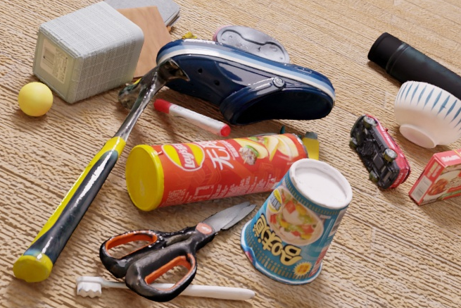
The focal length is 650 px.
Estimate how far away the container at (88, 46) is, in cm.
83.2
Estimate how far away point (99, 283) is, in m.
0.610
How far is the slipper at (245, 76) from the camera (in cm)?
87.4
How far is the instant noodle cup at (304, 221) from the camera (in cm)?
69.3
